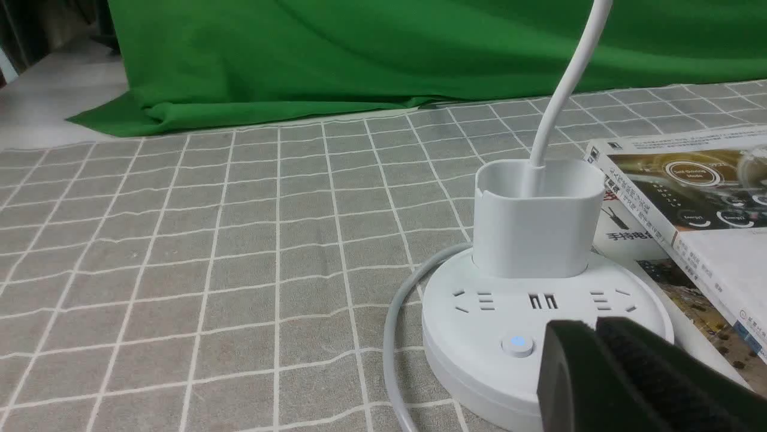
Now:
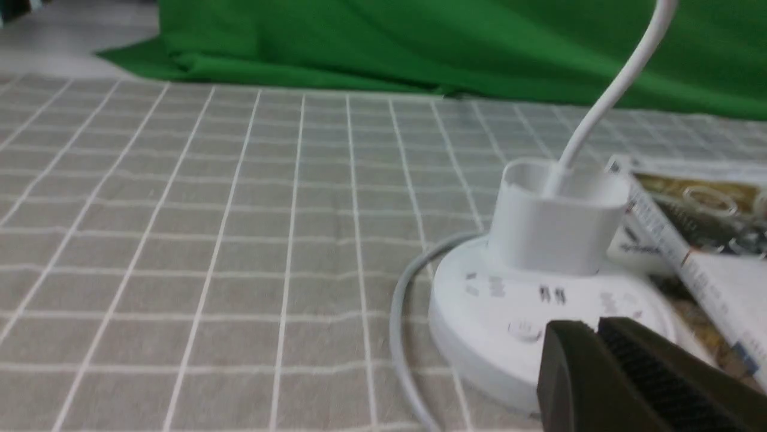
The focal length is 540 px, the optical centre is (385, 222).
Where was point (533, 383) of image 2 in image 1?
[534, 402]
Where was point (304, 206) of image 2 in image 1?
[288, 244]
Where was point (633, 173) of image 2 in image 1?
[611, 156]
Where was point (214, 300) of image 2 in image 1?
[205, 362]
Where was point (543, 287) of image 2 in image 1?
[532, 294]
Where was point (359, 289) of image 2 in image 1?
[351, 325]
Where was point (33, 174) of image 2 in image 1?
[16, 255]
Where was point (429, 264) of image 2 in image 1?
[418, 286]
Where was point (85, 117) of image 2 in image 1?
[64, 188]
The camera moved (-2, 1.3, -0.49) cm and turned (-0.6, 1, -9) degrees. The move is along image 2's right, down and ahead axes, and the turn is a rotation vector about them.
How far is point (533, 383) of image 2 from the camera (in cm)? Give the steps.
In image 1: (534, 402)
Lens distortion: small
With the camera's turn undone = (534, 402) rotated by (0.6, -1, 9) degrees = (494, 415)
Parallax in x = 494 - 533 = -39 px
Pixels from centre = 494 - 385 = 109 px
Depth = (focal length * move right - pixels from centre * move ahead) / parallax = (540 * (-2) - 109 * (-0.49)) / (-39) = (-1080 - (-53.41)) / (-39) = -1026.59 / (-39) = 26.3 cm
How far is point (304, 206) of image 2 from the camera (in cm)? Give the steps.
In image 1: (288, 244)
Lens distortion: small
With the camera's turn undone = (288, 244) rotated by (0.6, -1, 9) degrees = (276, 222)
Parallax in x = 276 - 304 = -28 px
Pixels from centre = 276 - 385 = -109 px
Depth = (focal length * move right - pixels from centre * move ahead) / parallax = (540 * (-2) - (-109) * (-0.49)) / (-28) = (-1080 - 53.41) / (-28) = -1133.41 / (-28) = 40.5 cm
